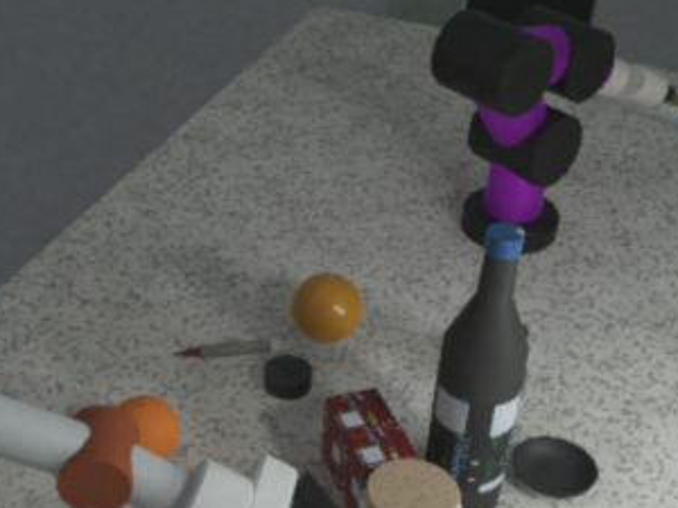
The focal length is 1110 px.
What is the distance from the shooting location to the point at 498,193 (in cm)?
144.4

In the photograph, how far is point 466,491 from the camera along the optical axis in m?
1.030

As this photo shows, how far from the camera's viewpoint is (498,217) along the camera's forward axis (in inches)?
57.51

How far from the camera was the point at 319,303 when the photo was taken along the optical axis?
4.026 feet

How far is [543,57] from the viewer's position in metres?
1.286

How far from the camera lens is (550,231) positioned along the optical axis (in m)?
1.454

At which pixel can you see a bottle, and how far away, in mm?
[480,380], 959 mm

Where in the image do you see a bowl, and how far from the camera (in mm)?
[554,466], 1122 mm

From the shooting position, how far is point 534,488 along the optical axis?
3.520 ft

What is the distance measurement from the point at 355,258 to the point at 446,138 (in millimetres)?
375

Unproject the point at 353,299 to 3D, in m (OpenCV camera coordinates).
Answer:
(0.016, 0.050, 1.241)

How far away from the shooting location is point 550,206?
1.496 m

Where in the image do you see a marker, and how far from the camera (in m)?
[233,348], 1.233 m

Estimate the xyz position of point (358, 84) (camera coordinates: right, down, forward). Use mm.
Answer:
(31, -281, 1869)

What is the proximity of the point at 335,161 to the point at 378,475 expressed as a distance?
29.62 inches
